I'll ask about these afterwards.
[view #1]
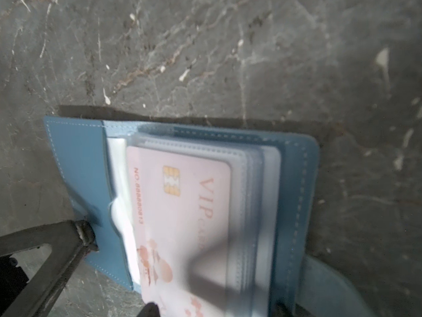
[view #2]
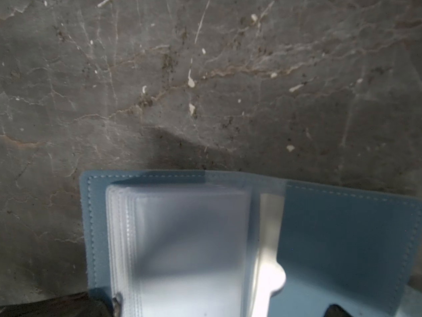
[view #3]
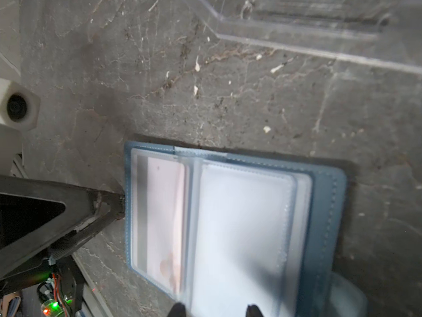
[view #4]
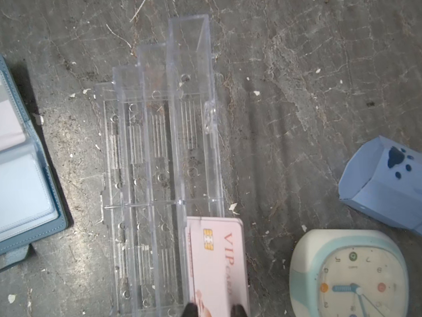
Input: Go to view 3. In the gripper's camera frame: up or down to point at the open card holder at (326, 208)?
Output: up
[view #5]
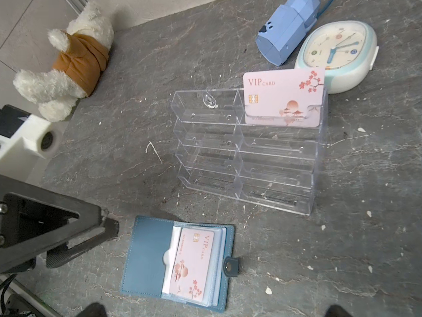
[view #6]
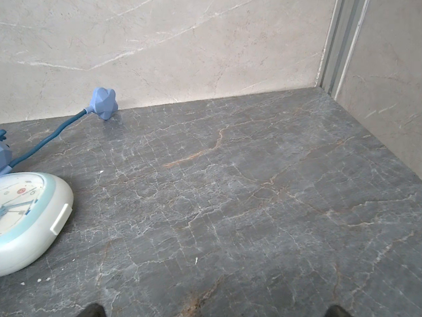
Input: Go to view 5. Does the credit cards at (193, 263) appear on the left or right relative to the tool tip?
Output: left
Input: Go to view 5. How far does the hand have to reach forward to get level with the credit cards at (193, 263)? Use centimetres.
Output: 17.4 cm
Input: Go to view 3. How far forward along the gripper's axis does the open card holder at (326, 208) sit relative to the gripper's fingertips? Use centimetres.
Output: 1.4 cm
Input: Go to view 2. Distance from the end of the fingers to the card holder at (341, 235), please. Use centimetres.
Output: 6.7 cm
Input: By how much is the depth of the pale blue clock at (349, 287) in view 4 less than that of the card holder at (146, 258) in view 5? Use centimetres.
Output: 14.5 cm
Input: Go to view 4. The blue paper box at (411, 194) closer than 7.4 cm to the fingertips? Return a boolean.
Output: false
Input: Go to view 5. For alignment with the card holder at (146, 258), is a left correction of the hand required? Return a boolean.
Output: true
